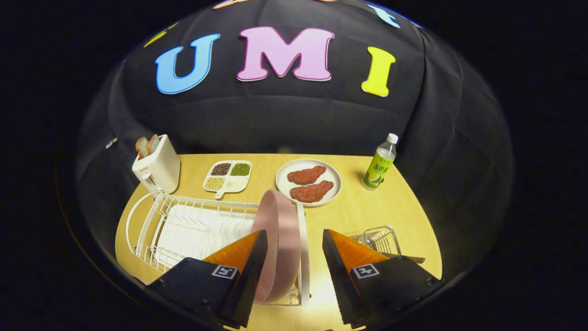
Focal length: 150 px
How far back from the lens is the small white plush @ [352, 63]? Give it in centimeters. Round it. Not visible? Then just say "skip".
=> skip
At which pixel can you see the green drink bottle, and how far away, in centimeters? Not visible? Then just say "skip".
=> [380, 163], 37 cm
How far do you reckon the point at [245, 254] is from the point at [220, 164]? Give it in centimeters. Round it.
=> 49 cm.
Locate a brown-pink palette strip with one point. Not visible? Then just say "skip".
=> skip
Where in the image do you see a wooden table, and how far from the camera (in centimeters)? Not visible? Then just say "skip".
=> [358, 211], 39 cm
